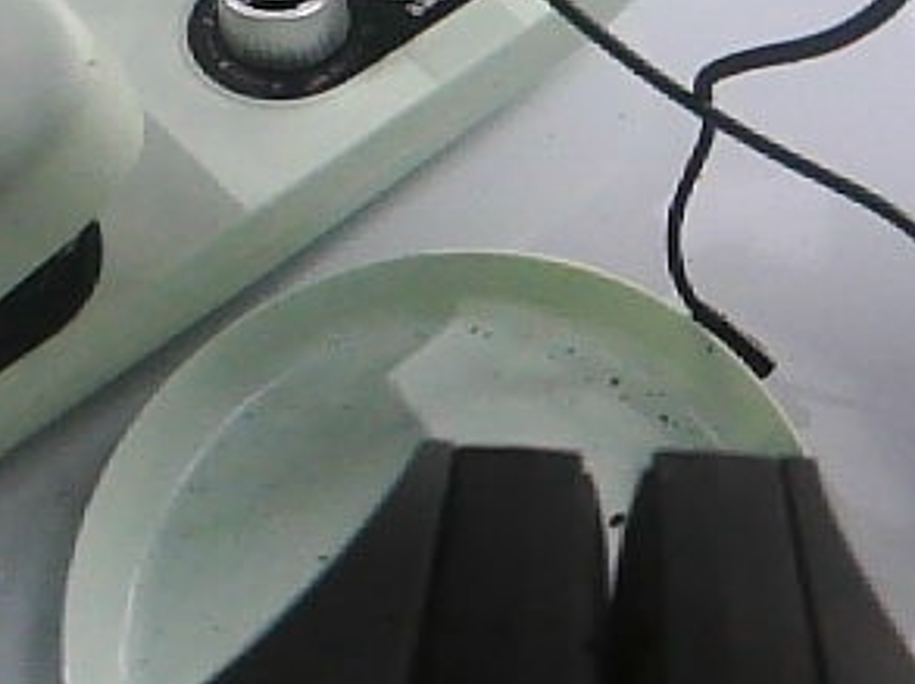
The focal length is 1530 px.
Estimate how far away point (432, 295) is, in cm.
42.4
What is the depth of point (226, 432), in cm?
40.1
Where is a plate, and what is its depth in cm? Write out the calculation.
Pixel: (282, 432)
Edges: (70, 576), (678, 313)
Size in pixels = sqrt((678 - 70)**2 + (576 - 313)**2) = 662 px
Real size ~ 16.6 cm
Distance = focal length * real size / size in pixels = 1530 * 16.6 / 662 = 38.4 cm
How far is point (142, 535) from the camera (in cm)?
38.3
